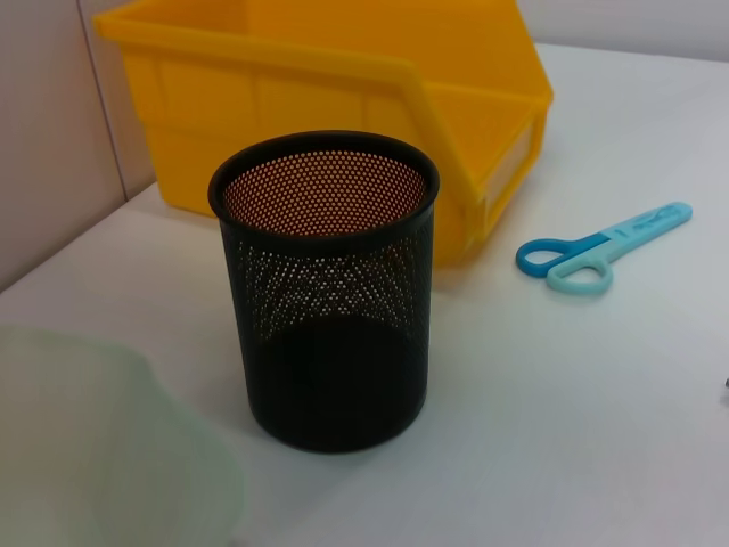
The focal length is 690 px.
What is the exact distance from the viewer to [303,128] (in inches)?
13.76

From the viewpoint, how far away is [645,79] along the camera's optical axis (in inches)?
23.78

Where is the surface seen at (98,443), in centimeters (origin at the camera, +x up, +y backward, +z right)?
(-6.8, -28.6, -10.5)

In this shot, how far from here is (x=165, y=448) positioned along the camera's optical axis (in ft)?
0.928

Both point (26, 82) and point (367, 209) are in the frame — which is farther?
point (26, 82)

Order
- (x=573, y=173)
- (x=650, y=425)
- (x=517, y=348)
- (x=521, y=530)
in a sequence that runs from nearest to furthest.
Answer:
(x=521, y=530) → (x=650, y=425) → (x=517, y=348) → (x=573, y=173)

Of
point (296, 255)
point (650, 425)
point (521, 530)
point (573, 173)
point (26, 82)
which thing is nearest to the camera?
point (296, 255)

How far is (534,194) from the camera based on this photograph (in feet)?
1.467

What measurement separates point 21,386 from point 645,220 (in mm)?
338

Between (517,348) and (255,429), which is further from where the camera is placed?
(517,348)

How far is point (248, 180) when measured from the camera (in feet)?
0.895

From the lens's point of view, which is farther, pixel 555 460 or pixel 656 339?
pixel 656 339

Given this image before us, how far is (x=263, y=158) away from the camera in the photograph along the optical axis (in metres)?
0.276

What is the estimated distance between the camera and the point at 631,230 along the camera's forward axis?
1.290 ft

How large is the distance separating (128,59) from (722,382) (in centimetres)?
33.4

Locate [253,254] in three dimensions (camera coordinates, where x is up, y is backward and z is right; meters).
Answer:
(0.007, -0.230, -0.034)

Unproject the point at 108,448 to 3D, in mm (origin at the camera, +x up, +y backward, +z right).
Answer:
(-70, -283, -100)

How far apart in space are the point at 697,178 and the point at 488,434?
0.898 ft

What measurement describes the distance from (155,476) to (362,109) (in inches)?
7.27

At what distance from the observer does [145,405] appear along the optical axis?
303mm

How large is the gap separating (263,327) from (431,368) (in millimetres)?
99

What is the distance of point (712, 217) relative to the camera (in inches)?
16.47

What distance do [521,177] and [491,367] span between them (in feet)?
0.432
